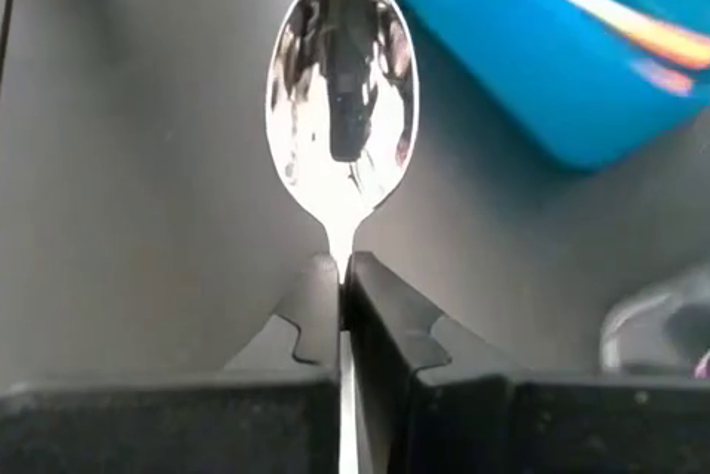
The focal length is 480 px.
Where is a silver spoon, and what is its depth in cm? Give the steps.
Position in the image: (343, 67)
Edge pixels: (266, 126), (416, 126)
Span in pixels = 416 − 266 = 150 px
Real span ≈ 3.6 cm
Depth = focal length × real span ÷ span in pixels = 480 × 3.6 ÷ 150 = 11.5 cm
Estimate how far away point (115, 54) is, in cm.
24.3
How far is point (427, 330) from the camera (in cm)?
7.0
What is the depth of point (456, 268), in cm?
19.8
